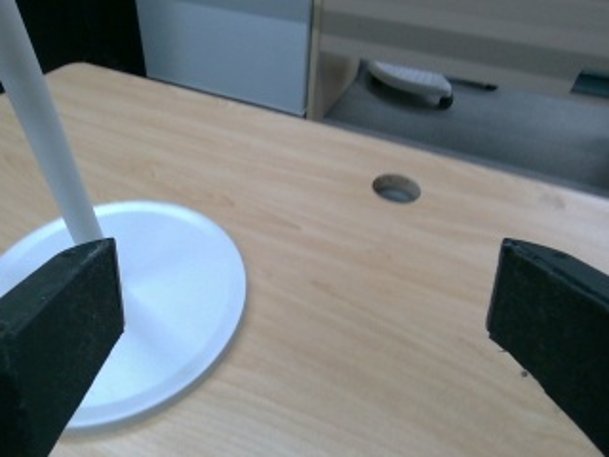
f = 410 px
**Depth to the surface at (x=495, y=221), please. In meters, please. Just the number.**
0.404

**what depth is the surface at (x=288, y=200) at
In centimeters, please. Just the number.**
40.6

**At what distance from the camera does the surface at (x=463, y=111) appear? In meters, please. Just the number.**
1.772

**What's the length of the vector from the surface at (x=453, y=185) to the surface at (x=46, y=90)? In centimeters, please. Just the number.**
37.6

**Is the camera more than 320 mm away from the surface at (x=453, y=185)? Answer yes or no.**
Yes

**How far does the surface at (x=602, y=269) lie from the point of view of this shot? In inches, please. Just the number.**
14.5

